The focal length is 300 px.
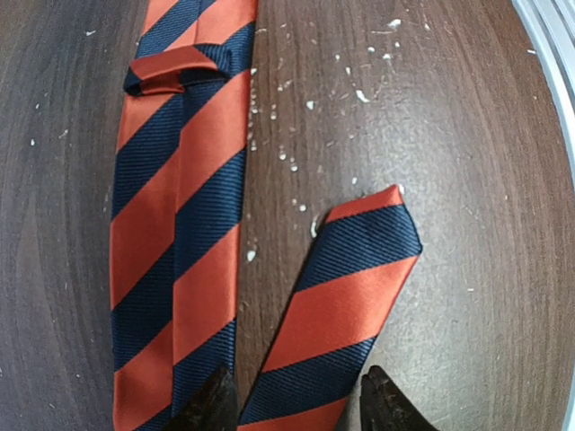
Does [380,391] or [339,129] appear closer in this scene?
[380,391]

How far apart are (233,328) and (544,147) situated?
0.161 metres

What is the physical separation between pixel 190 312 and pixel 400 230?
0.079 metres

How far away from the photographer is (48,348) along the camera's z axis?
103 millimetres

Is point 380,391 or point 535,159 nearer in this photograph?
point 380,391

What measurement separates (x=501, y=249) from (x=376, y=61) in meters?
0.095

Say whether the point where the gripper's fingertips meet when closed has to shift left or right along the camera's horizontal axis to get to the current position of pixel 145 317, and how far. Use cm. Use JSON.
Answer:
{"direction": "left", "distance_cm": 5.7}

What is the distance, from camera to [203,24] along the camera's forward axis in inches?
4.29

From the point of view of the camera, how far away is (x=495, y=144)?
109 mm

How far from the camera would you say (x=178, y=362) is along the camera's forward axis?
3.90 inches

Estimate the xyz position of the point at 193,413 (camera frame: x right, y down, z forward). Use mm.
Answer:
(-26, 48, 63)

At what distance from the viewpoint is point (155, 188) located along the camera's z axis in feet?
0.344

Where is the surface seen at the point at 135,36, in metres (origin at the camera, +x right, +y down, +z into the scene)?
(-0.079, -0.093, 0.116)

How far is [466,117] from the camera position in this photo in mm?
110

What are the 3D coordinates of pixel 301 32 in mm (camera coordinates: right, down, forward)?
(3, -84, 114)

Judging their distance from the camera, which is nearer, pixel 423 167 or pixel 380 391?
pixel 380 391

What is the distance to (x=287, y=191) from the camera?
0.355ft

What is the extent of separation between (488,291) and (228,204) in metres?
0.107

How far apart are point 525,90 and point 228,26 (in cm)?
14.5

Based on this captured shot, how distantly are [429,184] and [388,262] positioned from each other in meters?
0.036

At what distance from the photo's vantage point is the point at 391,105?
0.111 metres

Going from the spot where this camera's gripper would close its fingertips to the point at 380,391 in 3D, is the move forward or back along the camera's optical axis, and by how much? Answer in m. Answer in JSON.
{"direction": "back", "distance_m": 0.020}

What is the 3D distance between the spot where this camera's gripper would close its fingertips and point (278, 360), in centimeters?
1.2

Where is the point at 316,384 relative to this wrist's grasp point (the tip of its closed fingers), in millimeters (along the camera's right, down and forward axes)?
(6, 4, 4)

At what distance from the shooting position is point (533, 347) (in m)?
0.102
